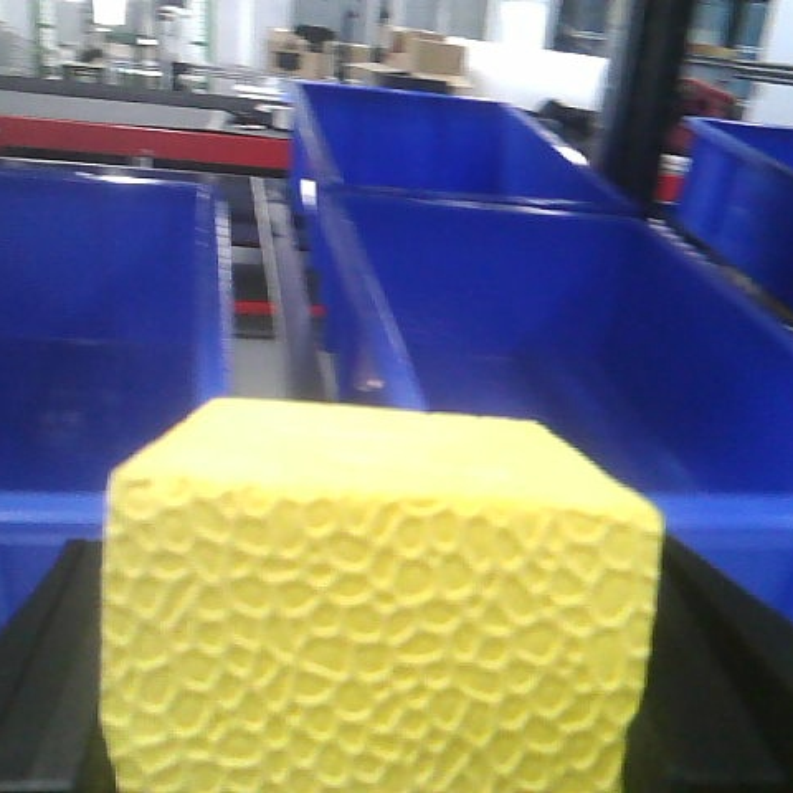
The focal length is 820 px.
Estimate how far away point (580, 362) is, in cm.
89.3
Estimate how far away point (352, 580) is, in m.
0.079
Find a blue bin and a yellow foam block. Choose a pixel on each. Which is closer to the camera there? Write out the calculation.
Blue bin: pixel (585, 326), depth ≈ 89.0 cm
Yellow foam block: pixel (360, 598), depth ≈ 7.9 cm
Comparison: 7.9 < 89.0
Answer: yellow foam block
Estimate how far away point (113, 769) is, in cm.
8.3
